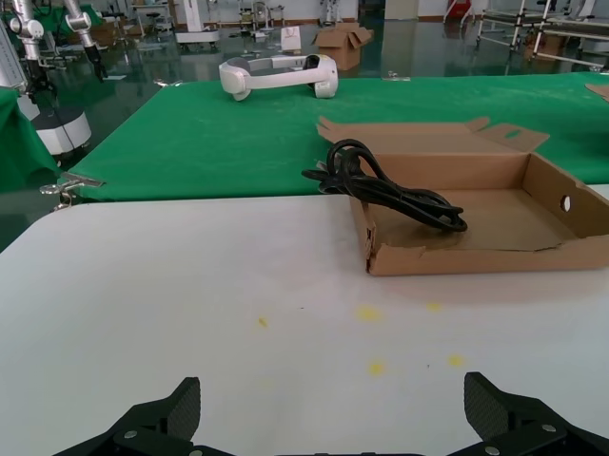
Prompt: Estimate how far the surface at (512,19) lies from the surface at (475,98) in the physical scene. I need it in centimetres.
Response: 452.9 centimetres

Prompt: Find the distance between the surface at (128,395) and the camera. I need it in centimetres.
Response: 28.8 centimetres

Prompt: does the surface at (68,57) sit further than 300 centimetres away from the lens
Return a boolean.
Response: true

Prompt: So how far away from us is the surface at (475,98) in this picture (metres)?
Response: 0.848 metres

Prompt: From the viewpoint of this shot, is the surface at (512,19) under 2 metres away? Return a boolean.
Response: false

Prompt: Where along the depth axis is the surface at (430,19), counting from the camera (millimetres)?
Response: 5985 millimetres

